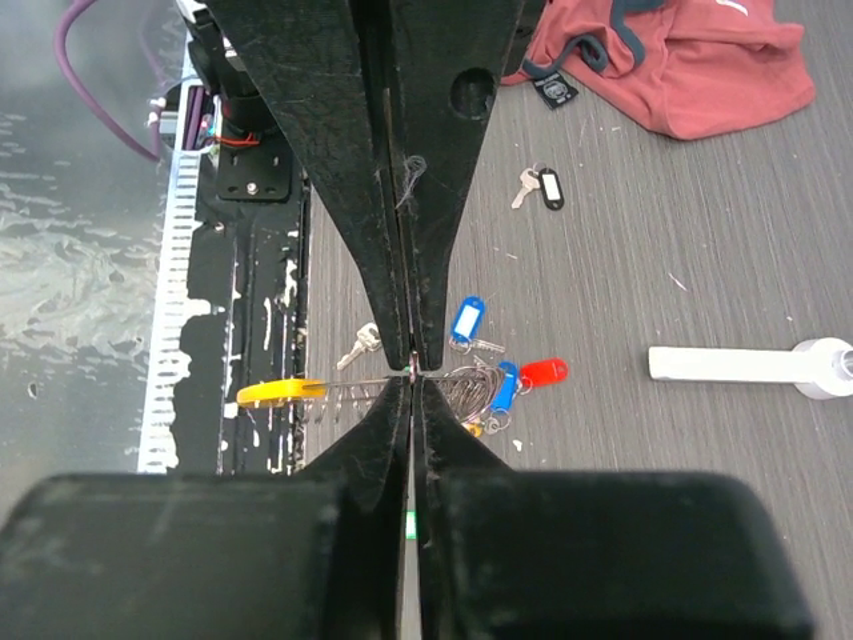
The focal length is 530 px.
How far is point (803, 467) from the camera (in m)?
0.489
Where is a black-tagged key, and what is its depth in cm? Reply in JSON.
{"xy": [547, 191], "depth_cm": 54.2}
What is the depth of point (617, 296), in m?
0.521
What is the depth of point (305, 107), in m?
0.087
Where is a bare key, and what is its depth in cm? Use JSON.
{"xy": [359, 348], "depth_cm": 48.1}
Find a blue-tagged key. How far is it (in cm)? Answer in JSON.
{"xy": [507, 390], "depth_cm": 47.8}
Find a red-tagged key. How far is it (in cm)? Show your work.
Location: (543, 372)
Endpoints: (520, 377), (569, 368)
Apparent span = sqrt((569 - 520)^2 + (377 - 368)^2) = 50 px
Real span ≈ 4.9 cm
Distance from the camera = focal length * real span / apparent span = 530 * 4.9 / 50 = 51.9 cm
